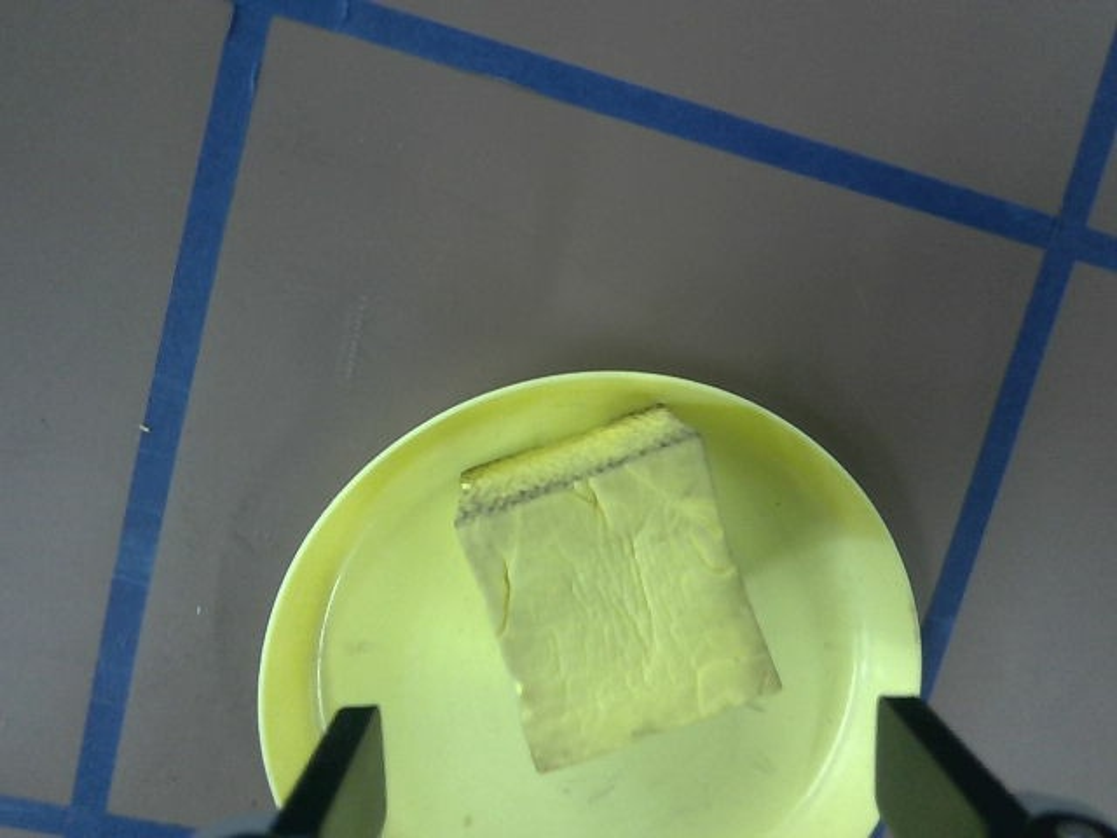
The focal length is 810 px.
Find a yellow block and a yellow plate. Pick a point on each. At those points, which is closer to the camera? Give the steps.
Yellow block: at (615, 589), depth ≈ 17.7 cm
Yellow plate: at (840, 700), depth ≈ 24.9 cm
Compare the depths: 17.7 < 24.9
Answer: yellow block
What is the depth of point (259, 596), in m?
0.231
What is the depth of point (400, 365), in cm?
22.5
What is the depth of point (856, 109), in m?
0.228
